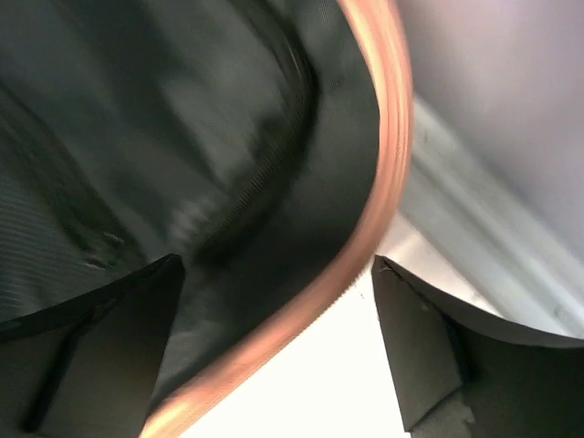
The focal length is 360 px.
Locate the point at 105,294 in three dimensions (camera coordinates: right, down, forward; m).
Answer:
(-0.052, 0.019, 0.098)

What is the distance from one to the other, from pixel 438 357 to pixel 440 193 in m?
0.148

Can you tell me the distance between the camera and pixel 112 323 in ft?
0.302

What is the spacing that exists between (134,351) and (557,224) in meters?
0.228

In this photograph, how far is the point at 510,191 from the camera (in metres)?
0.209

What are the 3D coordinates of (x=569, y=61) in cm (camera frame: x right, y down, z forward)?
(14.1, -8.2, 17.9)

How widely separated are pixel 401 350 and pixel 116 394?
0.278ft

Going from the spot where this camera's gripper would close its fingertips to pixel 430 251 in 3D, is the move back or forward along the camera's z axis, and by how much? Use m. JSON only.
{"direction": "forward", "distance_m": 0.071}

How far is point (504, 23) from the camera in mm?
183

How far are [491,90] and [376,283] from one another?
13.0 centimetres

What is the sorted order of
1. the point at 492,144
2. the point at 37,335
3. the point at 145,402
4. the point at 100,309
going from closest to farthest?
the point at 37,335, the point at 100,309, the point at 145,402, the point at 492,144

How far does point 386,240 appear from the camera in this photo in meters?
0.225

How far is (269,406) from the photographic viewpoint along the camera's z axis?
10.75 inches

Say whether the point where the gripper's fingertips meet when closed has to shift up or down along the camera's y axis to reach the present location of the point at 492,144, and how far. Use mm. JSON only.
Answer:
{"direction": "up", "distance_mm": 62}

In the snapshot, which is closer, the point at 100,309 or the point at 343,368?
the point at 100,309

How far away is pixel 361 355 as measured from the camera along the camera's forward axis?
24.6cm

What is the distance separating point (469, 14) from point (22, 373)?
233mm

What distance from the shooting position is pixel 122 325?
0.321 ft

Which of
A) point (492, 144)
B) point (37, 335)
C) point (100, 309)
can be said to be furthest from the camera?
point (492, 144)

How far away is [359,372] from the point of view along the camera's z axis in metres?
0.249

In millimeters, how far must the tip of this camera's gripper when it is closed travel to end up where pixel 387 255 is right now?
102

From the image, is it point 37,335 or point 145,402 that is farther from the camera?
point 145,402

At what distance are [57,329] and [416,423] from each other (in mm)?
95

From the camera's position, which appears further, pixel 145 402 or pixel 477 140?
pixel 477 140

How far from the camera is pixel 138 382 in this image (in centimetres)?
10.8

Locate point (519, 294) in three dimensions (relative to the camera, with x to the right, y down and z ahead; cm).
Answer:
(14.0, 4.3, 21.8)

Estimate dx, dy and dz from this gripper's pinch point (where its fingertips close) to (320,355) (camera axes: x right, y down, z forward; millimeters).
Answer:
(26, 76, 104)
